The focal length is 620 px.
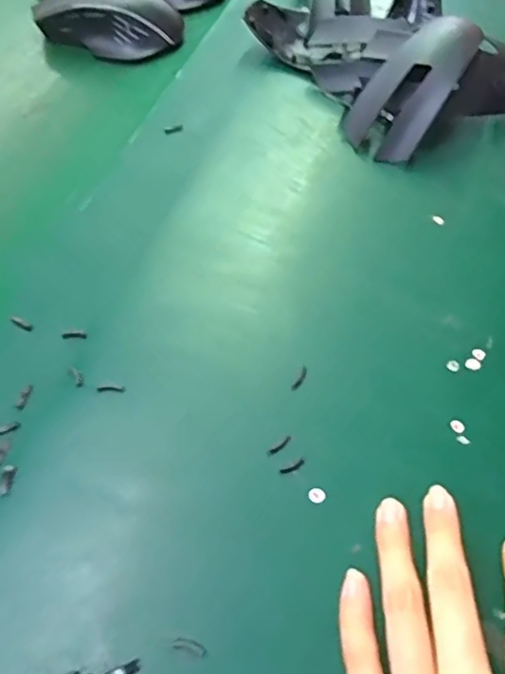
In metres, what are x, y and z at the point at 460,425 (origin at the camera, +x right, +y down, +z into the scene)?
(0.103, 0.043, 0.309)

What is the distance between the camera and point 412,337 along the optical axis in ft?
1.091

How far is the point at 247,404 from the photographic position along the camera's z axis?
313 mm

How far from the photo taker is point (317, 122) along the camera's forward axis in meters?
0.423

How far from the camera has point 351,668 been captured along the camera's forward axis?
0.249m

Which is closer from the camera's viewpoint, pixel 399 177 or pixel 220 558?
pixel 220 558

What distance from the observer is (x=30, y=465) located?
0.987 feet

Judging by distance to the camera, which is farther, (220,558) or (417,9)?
(417,9)

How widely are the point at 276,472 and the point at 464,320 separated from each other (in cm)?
13.4

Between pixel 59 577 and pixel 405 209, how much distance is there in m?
0.275

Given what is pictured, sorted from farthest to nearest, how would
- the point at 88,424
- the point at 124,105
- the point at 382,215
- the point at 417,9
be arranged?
the point at 124,105 > the point at 417,9 > the point at 382,215 > the point at 88,424

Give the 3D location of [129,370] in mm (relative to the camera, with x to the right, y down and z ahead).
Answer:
(-63, 16, 324)

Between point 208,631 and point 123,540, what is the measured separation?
5.2 centimetres

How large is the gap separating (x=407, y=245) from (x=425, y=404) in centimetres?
10.3

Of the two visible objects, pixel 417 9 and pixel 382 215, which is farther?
pixel 417 9

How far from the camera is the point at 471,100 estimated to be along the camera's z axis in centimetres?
40.7

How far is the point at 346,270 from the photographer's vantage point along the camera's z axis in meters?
0.357

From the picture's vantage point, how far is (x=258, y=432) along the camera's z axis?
0.307m

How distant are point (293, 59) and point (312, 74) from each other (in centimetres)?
2.1

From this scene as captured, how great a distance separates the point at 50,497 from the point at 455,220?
272mm

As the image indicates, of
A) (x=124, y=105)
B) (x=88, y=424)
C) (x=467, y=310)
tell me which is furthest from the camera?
(x=124, y=105)

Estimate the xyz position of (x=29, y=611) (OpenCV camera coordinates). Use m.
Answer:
(-0.090, 0.110, 0.267)

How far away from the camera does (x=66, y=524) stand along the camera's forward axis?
28.6cm
